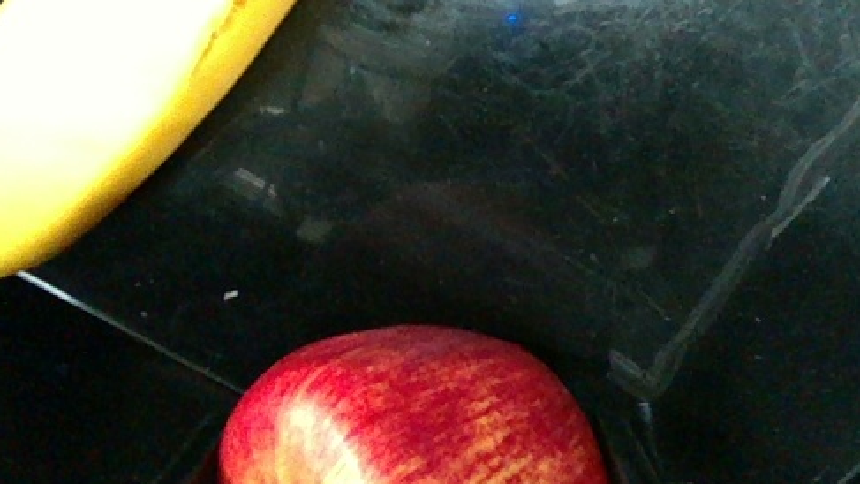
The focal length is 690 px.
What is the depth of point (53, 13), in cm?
11.1
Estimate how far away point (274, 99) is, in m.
0.149
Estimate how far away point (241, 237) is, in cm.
16.2
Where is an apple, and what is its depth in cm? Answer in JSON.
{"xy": [398, 458], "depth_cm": 10.9}
